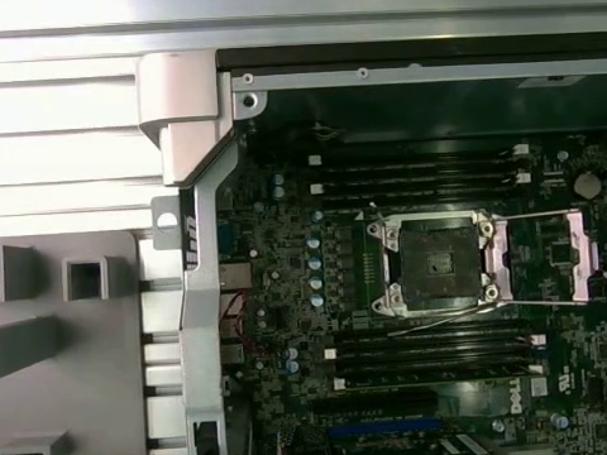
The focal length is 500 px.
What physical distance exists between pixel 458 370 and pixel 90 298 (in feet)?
0.898

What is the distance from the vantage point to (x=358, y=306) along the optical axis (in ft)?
1.191

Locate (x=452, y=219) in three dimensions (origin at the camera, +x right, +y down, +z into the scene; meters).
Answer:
(0.107, -0.006, 0.372)

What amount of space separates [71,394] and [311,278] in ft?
0.650

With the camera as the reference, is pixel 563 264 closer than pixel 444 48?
No

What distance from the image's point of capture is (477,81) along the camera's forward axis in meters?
0.230

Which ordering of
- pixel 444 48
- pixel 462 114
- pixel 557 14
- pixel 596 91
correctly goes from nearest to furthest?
pixel 444 48, pixel 596 91, pixel 462 114, pixel 557 14

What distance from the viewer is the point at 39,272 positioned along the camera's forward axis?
361 mm

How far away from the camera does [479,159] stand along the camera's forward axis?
37.7cm

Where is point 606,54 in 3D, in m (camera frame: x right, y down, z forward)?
(0.132, -0.075, 0.230)

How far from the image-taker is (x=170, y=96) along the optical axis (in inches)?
8.37

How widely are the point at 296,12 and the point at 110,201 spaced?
20.6cm

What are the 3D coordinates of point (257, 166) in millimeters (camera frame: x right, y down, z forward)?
(-34, -44, 365)

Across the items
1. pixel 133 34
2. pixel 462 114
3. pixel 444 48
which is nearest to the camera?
pixel 444 48

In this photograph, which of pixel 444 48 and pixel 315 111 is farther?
pixel 315 111

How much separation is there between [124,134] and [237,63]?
19.6cm

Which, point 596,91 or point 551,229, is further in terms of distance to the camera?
point 551,229

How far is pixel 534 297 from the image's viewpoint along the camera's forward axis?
0.376 meters

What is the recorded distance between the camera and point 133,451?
357 mm

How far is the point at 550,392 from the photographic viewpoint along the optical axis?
1.217ft

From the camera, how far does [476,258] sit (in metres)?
0.370

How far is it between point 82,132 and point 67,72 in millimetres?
48

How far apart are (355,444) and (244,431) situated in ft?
0.282
